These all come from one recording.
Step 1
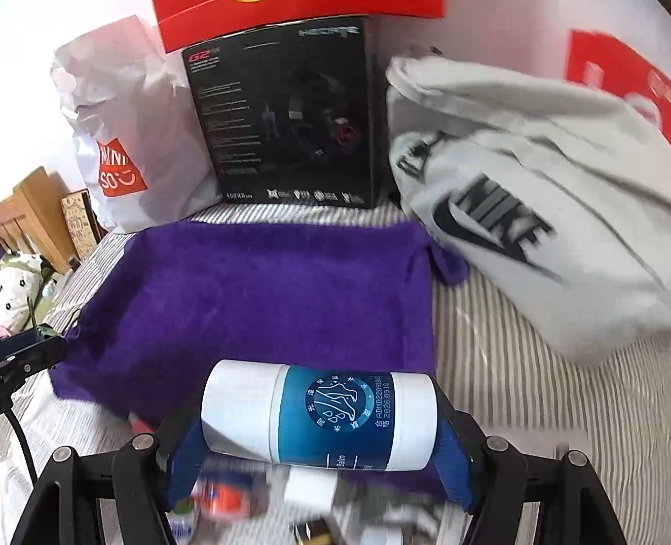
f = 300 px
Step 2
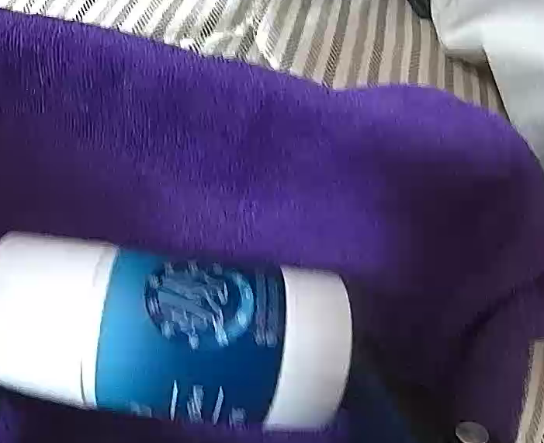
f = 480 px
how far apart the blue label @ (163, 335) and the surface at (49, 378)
0.025 m.
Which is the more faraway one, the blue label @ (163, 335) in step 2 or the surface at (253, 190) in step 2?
The surface at (253, 190) in step 2.
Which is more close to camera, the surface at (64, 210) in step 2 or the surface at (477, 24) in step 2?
The surface at (64, 210) in step 2.
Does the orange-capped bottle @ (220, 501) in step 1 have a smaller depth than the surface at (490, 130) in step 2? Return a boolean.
False
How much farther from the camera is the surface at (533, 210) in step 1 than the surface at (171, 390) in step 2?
0.110 m.
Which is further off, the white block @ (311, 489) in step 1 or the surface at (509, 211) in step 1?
The surface at (509, 211) in step 1.
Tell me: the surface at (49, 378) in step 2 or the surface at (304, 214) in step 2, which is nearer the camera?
The surface at (49, 378) in step 2.
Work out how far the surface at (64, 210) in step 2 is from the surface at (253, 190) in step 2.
0.052 m.
